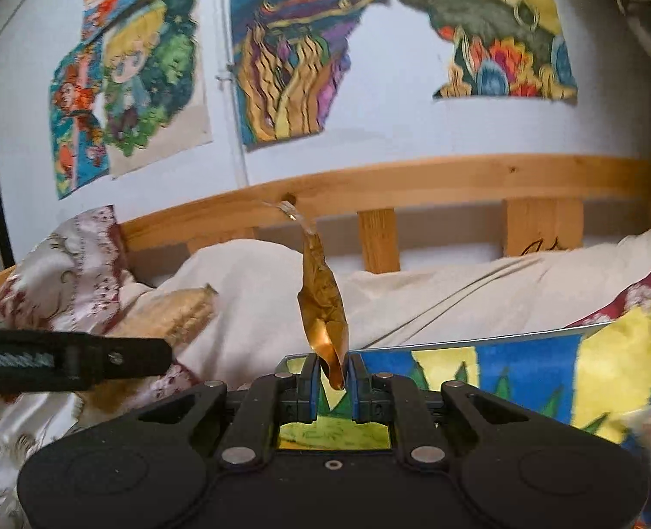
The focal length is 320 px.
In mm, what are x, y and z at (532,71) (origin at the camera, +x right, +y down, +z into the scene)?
(296, -288, 336)

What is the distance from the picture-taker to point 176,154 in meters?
0.493

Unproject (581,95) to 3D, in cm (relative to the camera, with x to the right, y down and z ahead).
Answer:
(38.0, -26.5, 32.2)

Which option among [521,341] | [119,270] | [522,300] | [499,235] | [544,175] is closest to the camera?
[521,341]

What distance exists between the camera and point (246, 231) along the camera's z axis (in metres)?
0.435

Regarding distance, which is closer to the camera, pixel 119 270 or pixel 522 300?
pixel 522 300

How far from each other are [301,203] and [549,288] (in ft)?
1.000

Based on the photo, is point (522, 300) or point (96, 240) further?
point (96, 240)

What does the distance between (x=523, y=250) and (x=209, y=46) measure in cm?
56.5

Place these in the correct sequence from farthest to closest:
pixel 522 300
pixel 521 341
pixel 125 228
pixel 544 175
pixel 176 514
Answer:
1. pixel 125 228
2. pixel 544 175
3. pixel 522 300
4. pixel 521 341
5. pixel 176 514

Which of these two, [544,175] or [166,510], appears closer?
[166,510]

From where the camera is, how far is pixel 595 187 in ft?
0.997

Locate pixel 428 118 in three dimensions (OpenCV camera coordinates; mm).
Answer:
(140, -204, 399)

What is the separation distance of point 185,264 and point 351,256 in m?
0.218

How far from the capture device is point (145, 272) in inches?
19.67

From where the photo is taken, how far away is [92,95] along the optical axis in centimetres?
49.3

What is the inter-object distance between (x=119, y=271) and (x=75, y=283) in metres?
0.084

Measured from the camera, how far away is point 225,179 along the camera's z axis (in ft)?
1.605

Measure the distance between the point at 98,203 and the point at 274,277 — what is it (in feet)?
1.627

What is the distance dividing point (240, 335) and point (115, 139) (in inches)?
19.40

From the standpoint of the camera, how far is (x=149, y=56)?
0.446 metres

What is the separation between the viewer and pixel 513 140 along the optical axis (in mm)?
377

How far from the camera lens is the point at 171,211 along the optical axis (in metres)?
0.457
